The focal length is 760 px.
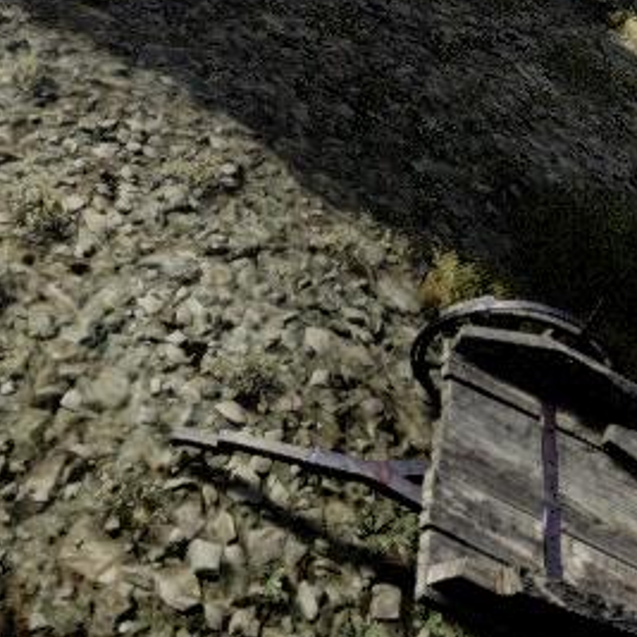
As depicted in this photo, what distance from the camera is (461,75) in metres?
9.29

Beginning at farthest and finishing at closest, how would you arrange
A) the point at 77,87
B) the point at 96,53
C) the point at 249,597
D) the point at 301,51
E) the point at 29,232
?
the point at 301,51, the point at 96,53, the point at 77,87, the point at 29,232, the point at 249,597

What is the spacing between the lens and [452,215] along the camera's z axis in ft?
22.9

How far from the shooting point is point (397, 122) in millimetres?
7834

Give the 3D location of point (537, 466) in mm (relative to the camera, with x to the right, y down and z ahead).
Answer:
(1109, 722, 4021)

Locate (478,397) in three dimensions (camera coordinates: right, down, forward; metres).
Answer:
(0.85, 0.39, 4.19)

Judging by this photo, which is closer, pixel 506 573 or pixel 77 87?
pixel 506 573

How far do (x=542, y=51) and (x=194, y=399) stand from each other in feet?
27.6

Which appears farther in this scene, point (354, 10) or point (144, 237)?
point (354, 10)

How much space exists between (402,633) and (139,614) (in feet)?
4.40

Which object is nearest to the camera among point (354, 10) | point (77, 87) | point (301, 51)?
point (77, 87)

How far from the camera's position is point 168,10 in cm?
762

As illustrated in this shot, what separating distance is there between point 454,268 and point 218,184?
1978 millimetres

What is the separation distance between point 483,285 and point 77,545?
350 centimetres

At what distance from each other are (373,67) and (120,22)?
2870 mm

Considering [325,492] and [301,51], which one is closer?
[325,492]

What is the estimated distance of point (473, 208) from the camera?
7.21m

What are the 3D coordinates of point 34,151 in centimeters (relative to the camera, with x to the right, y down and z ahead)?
(-210, -125, 547)

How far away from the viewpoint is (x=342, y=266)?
19.3 ft

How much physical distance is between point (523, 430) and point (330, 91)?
15.5 ft

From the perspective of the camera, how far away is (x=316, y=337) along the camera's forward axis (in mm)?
5241

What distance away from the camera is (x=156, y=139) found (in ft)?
19.9

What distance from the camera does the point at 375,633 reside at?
13.0ft
